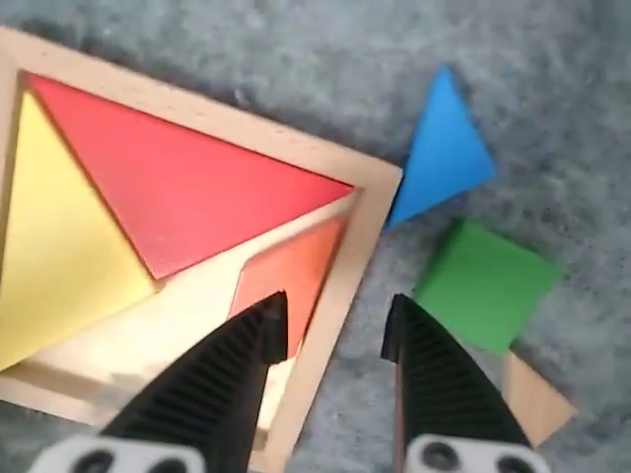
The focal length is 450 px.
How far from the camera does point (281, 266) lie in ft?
0.470

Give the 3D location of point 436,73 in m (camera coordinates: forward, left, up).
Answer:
(0.130, -0.036, 0.045)

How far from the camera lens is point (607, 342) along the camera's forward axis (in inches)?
6.11

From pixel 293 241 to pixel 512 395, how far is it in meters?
0.092

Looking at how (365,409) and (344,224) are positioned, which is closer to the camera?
(344,224)

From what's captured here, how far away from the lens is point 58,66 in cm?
12.6

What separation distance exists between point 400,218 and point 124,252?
0.281 feet

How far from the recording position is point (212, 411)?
8.4 cm

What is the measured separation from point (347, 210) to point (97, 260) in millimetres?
80

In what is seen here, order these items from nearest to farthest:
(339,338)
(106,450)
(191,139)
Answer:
(106,450), (191,139), (339,338)

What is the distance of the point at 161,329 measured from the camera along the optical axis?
15.6cm

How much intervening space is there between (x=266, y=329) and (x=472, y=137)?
78 mm

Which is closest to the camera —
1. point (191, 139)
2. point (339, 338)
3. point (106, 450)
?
point (106, 450)

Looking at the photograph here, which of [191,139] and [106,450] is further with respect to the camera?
[191,139]

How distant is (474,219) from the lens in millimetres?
143

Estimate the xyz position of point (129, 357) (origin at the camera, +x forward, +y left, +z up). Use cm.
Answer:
(16.0, 6.4, -4.5)

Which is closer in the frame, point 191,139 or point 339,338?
point 191,139

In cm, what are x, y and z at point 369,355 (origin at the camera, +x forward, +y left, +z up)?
(16.0, -2.1, -4.5)

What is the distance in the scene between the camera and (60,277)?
0.471 feet

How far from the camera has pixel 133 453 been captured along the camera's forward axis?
70mm

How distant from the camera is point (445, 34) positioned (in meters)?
0.127

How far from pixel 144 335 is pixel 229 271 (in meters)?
0.040

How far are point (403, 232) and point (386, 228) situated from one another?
0.010m
